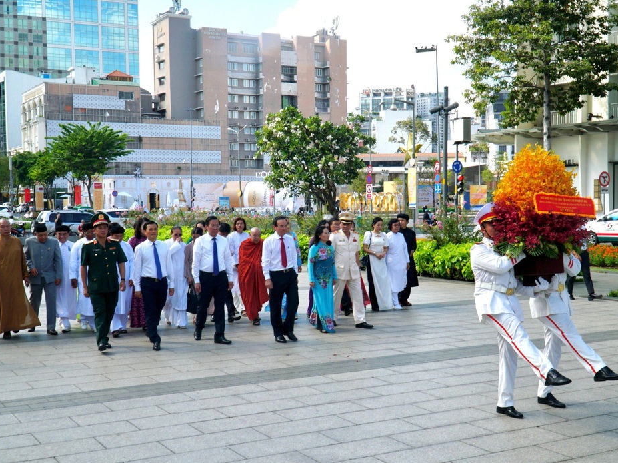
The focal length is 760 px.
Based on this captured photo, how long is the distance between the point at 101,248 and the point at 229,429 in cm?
449

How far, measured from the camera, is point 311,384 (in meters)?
7.61

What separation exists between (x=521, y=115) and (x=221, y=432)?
2918 cm

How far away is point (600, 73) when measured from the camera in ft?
113

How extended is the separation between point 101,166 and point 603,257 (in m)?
42.4

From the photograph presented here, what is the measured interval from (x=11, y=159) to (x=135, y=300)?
7180 cm

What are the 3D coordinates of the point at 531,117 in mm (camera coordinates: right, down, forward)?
(9705, -4983, 33116)

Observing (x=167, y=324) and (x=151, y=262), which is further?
(x=167, y=324)

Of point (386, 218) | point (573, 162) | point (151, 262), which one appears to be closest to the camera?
point (151, 262)

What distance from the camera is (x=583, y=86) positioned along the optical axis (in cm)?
3146

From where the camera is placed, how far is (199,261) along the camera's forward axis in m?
10.2

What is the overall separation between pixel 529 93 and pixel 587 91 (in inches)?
91.9

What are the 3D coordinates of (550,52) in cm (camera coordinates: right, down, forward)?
(996, -740, 3127)

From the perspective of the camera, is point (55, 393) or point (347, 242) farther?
point (347, 242)

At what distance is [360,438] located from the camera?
5.71m

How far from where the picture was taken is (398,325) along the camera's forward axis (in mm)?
11724

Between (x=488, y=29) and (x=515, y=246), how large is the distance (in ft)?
88.1

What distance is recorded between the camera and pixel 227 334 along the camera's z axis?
11166 mm

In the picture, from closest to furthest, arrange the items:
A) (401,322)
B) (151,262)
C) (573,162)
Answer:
(151,262), (401,322), (573,162)

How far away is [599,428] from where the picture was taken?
230 inches

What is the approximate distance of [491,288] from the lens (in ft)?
20.3

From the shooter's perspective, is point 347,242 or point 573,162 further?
point 573,162

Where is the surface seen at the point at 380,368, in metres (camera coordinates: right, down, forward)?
(0.79, 1.51, 8.40)
